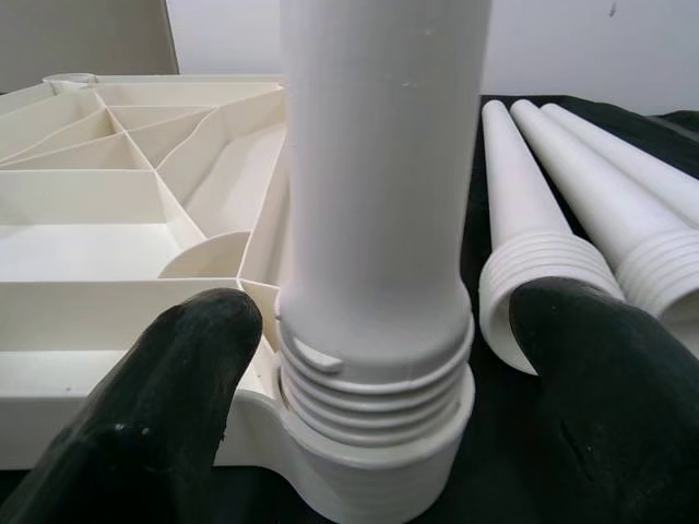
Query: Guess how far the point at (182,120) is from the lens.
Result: Approximately 368mm.
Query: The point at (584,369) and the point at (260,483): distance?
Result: Approximately 101mm.
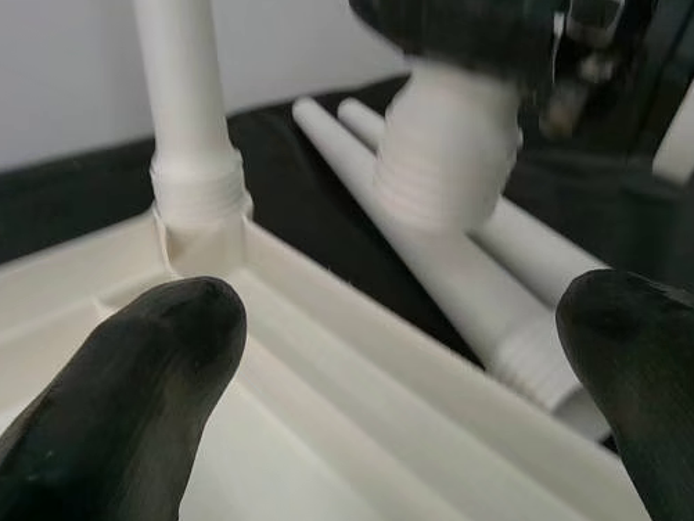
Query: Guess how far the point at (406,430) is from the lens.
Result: Approximately 210mm.
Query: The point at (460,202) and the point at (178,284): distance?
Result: Approximately 107mm.
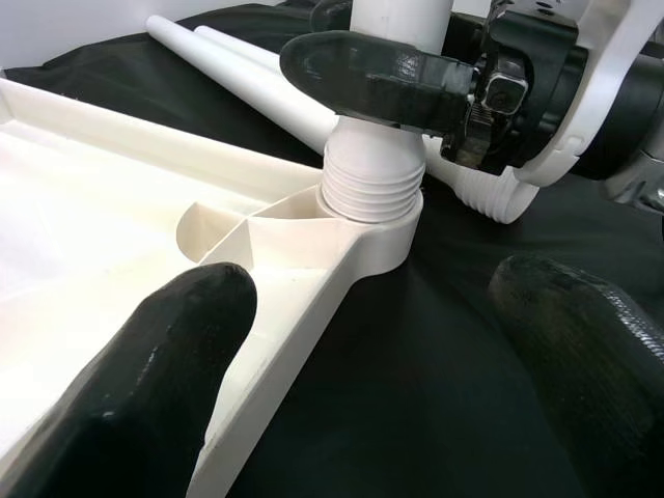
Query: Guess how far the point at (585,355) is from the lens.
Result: Approximately 68mm.
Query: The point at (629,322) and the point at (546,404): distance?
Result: Approximately 23mm.
